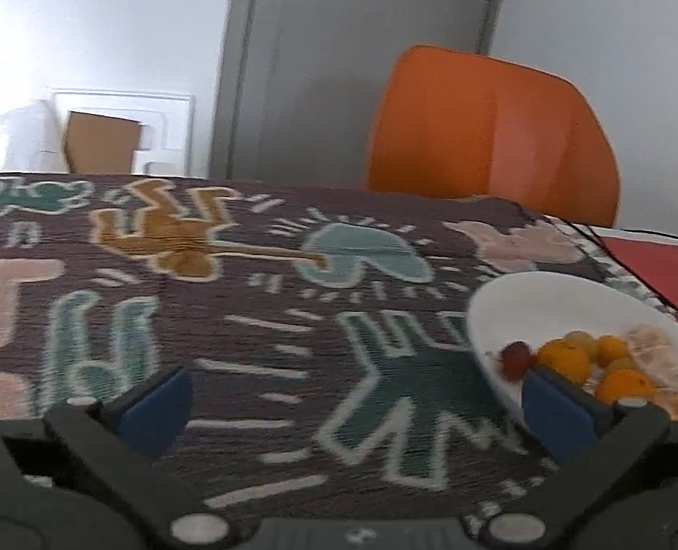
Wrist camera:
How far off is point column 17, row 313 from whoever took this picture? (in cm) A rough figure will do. roughly 30 cm
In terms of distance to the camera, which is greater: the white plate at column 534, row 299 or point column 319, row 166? point column 319, row 166
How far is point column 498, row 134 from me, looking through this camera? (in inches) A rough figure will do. roughly 34 in
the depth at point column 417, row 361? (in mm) roughly 338 mm
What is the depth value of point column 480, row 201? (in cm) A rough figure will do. roughly 62 cm
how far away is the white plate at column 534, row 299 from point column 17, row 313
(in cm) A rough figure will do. roughly 36 cm
